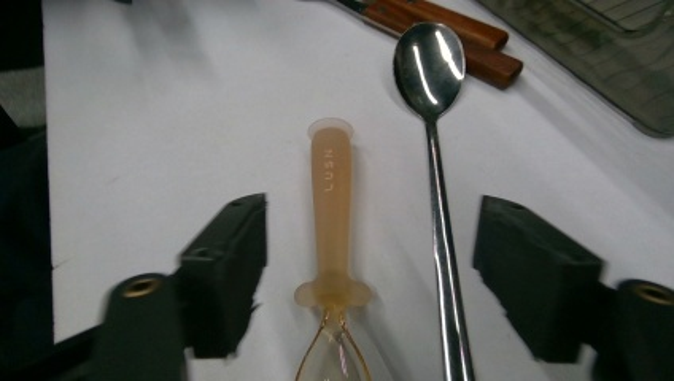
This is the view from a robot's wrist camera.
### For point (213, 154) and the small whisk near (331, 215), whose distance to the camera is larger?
Point (213, 154) is further.

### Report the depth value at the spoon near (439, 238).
I'd estimate 13.8 centimetres.

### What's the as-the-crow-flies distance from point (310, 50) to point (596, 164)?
I get 15.9 centimetres.

